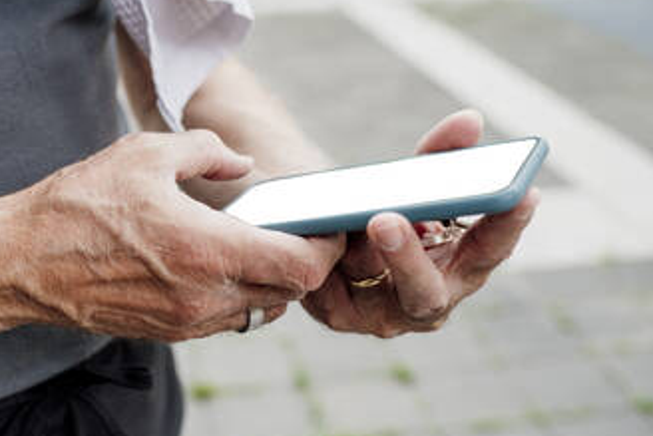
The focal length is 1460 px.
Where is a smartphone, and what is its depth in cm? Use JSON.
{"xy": [397, 190], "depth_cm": 66.4}
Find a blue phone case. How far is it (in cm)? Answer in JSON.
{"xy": [433, 206], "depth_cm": 63.9}
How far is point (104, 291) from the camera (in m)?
0.652
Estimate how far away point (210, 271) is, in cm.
63.8
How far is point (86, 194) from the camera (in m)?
0.640
